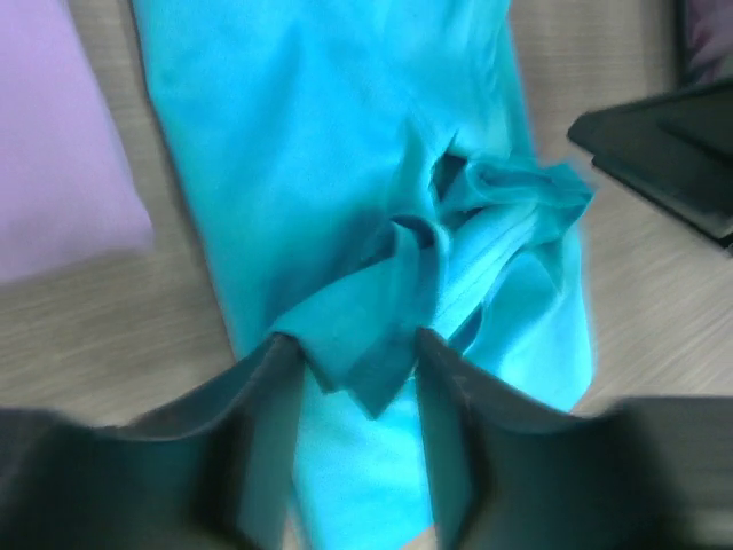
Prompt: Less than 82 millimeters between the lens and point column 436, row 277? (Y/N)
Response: N

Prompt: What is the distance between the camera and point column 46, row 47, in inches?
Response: 4.9 inches or so.

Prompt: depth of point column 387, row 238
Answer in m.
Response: That's 0.187 meters.

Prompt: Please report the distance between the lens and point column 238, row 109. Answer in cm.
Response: Looks like 17.2 centimeters.

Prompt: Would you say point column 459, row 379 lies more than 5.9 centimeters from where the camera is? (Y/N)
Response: Y

